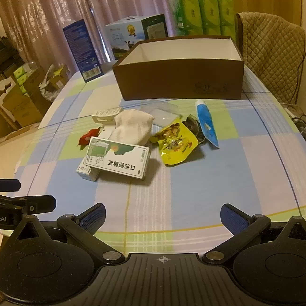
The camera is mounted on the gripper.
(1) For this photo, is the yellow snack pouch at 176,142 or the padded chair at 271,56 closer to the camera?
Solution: the yellow snack pouch
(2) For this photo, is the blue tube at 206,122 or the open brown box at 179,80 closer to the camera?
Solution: the blue tube
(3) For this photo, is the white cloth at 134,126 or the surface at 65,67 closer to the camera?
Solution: the white cloth at 134,126
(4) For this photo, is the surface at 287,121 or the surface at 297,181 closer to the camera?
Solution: the surface at 297,181
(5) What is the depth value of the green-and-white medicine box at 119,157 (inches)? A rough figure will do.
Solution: ~12 in
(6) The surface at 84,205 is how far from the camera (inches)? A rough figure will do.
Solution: ~12 in
